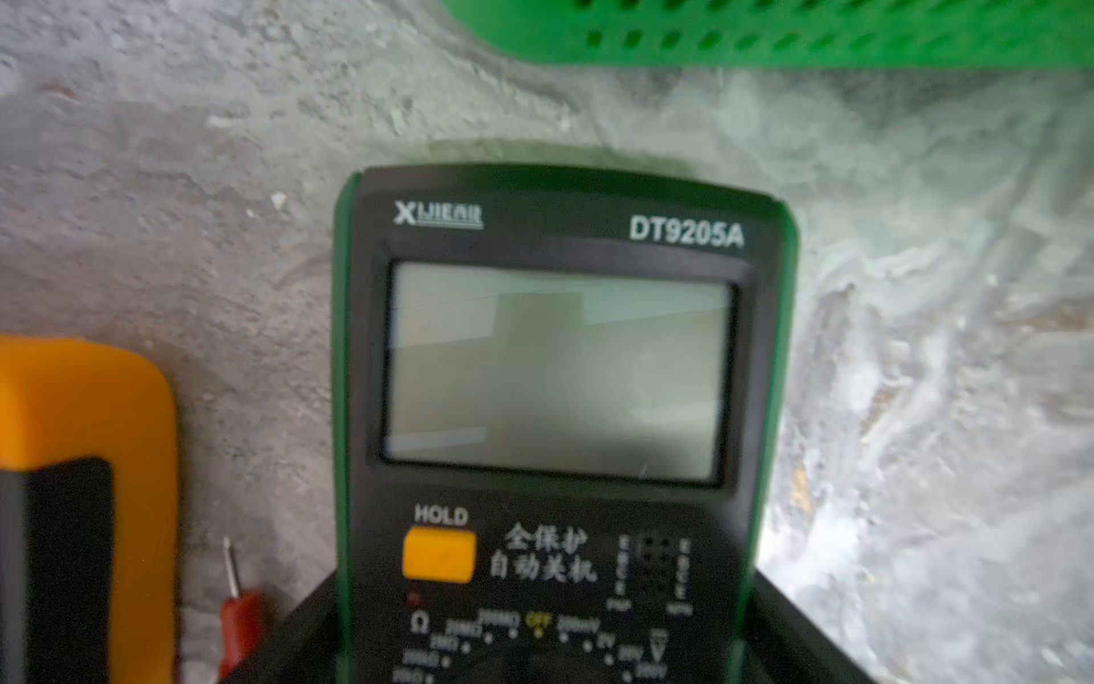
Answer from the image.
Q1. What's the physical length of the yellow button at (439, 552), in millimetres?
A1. 12

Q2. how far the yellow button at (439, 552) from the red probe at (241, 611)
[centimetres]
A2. 6.6

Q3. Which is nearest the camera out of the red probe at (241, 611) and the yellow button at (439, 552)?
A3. yellow button

